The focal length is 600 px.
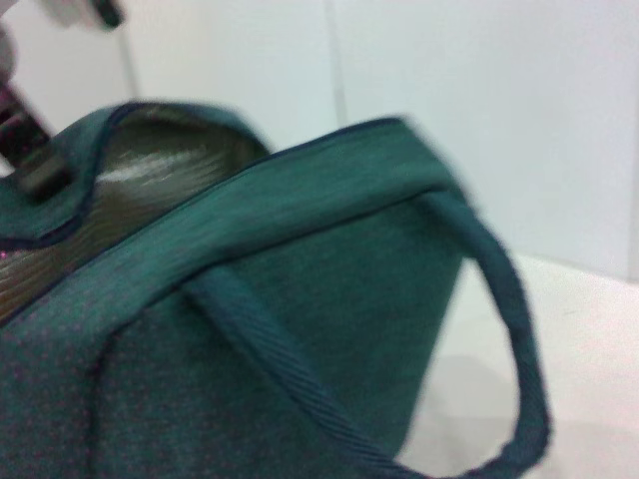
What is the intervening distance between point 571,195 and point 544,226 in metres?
0.04

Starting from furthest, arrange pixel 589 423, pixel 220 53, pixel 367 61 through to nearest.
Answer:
pixel 220 53, pixel 367 61, pixel 589 423

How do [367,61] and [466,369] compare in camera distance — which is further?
[367,61]

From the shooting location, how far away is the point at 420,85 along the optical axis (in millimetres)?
609

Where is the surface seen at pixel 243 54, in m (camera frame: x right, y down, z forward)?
(-0.122, -0.276, 0.893)

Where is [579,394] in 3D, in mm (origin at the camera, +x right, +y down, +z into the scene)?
(169, 102, 408)

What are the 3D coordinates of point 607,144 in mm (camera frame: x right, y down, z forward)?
(216, -75, 469)

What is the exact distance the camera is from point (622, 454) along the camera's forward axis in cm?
35.8

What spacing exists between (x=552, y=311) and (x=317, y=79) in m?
0.42

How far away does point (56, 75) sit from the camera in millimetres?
1299

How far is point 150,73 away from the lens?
1.27 meters

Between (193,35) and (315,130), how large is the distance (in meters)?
0.36

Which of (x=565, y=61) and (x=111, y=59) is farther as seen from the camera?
(x=111, y=59)

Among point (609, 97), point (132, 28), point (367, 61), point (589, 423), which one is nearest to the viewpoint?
point (589, 423)

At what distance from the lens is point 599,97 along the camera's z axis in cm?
46.2

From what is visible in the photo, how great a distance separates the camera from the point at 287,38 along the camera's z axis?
0.78m

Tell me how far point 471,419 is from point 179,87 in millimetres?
918

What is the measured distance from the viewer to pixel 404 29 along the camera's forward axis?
603 millimetres

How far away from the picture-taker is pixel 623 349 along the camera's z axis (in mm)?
434

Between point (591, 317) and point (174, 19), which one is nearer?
point (591, 317)

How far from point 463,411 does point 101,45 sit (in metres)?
1.18

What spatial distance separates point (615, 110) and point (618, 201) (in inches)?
2.80

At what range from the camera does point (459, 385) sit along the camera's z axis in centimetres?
46.7
